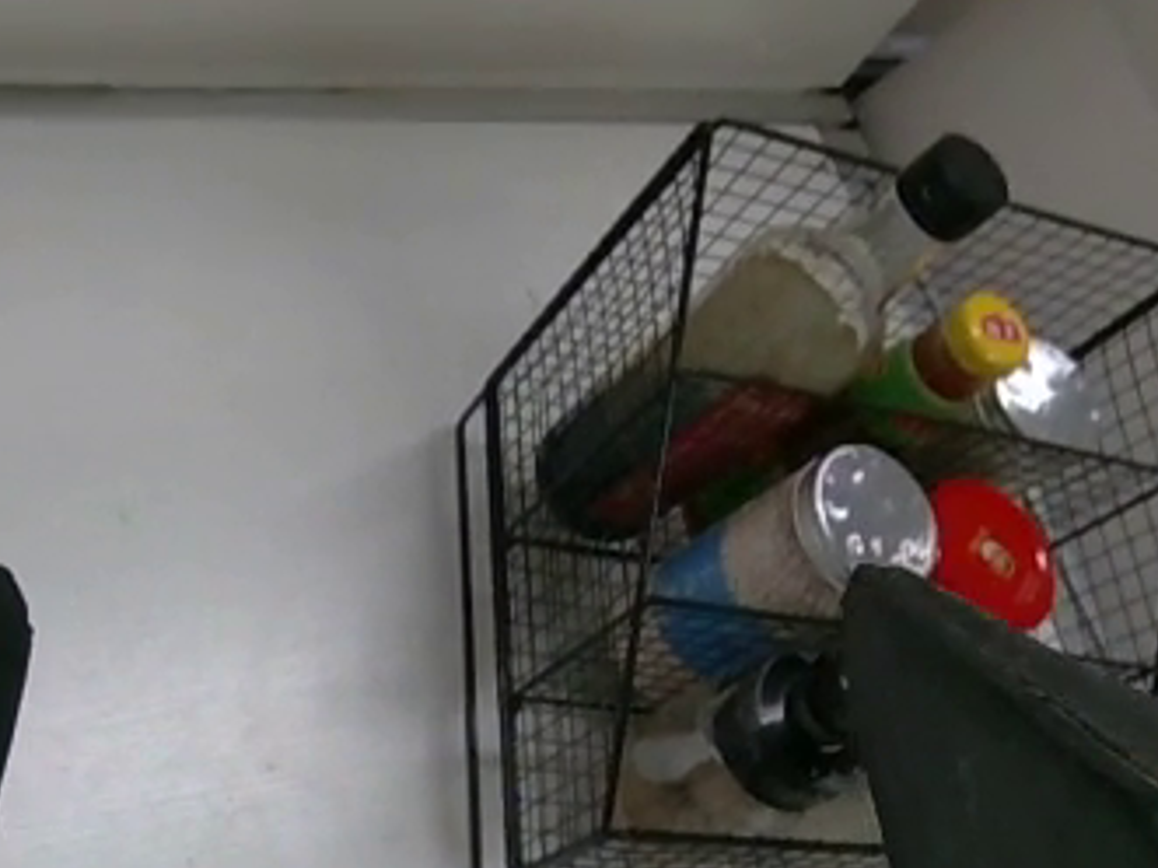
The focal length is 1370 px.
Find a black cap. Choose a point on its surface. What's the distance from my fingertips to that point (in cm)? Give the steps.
Where the fingertips would meet: pixel (431, 592), depth ≈ 14.9 cm
Black cap: pixel (953, 187), depth ≈ 43.9 cm
Forward = object depth - fingertip depth = 43.9 - 14.9 = 29.0 cm
Right of the fingertips ≈ 15.6 cm
Down from the fingertips ≈ -9.8 cm
Straight-line distance = sqrt(forward^2 + right^2 + down^2) = sqrt(29.0^2 + 15.6^2 + (-9.8)^2) = 34.4 cm
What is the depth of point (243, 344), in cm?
64.3
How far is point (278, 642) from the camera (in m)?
0.583
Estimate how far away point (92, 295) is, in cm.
62.2
